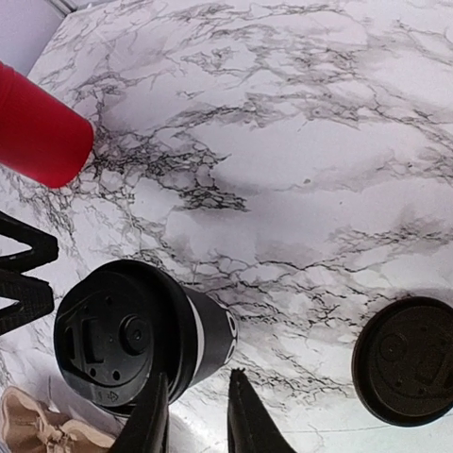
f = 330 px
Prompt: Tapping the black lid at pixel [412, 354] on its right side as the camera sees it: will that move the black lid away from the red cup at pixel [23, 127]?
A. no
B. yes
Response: A. no

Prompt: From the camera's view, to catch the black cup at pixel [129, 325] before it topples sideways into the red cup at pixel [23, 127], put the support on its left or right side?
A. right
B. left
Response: B. left

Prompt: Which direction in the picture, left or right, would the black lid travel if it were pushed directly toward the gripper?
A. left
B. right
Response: A. left

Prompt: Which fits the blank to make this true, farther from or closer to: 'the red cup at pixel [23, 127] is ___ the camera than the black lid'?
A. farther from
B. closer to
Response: A. farther from

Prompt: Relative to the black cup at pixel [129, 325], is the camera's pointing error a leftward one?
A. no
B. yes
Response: A. no

